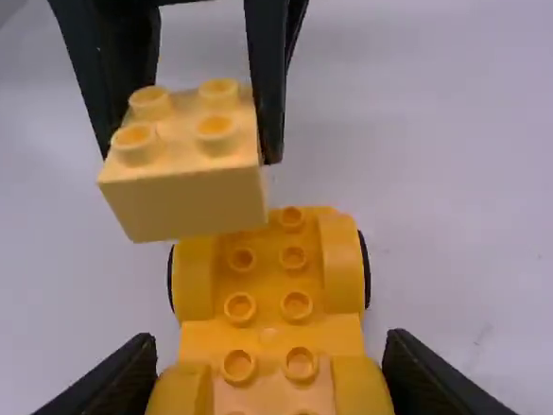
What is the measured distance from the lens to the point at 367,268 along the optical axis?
117mm

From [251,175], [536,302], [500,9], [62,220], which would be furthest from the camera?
[500,9]

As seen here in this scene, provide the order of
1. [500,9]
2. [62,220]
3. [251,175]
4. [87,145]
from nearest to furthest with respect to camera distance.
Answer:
[251,175] < [62,220] < [87,145] < [500,9]

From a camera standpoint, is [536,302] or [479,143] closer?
[536,302]

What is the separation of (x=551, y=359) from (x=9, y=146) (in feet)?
0.89

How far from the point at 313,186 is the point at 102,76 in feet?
0.34

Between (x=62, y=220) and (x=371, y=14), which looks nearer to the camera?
(x=62, y=220)

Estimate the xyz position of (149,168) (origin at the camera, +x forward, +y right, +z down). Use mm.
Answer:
(73, -25, -8)

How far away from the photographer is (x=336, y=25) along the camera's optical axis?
27.1 centimetres

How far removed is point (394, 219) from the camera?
15.1cm

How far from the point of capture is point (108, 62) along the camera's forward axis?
88 millimetres

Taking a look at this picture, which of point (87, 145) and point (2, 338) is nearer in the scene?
point (2, 338)

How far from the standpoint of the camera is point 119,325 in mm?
131

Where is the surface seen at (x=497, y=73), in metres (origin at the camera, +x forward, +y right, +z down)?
(0.213, 0.126, -0.076)

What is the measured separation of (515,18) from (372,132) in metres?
0.16

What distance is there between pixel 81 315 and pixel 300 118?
0.456 feet

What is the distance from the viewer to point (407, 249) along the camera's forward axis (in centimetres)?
14.2

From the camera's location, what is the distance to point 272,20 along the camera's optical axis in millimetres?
84

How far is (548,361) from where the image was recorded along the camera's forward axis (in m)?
0.11

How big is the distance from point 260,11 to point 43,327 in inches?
5.13

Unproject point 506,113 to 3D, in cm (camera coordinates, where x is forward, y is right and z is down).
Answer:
(18.9, 11.6, -4.7)

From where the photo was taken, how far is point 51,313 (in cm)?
13.7

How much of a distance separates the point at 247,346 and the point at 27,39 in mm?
348
